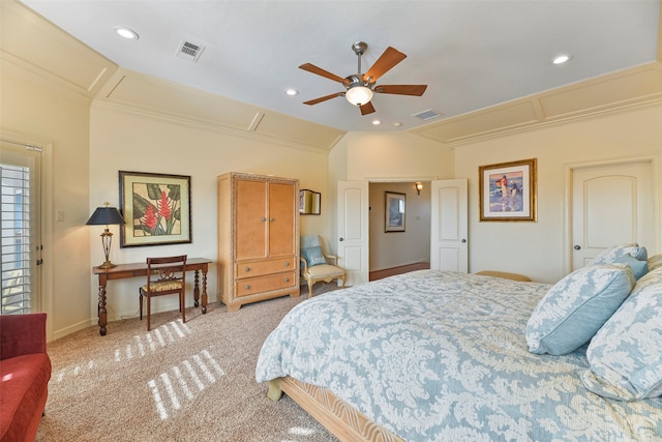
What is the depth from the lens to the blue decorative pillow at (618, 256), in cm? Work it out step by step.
Edge pixels: (597, 255), (648, 271)
Actual size across the line of sight: about 33.1 cm
Size in pixels = sqrt((648 - 597)^2 + (271 - 255)^2) = 53 px
Focal length: about 270 px
Distance = focal length * actual size / size in pixels = 270 * 33.1 / 53 = 168.6 cm
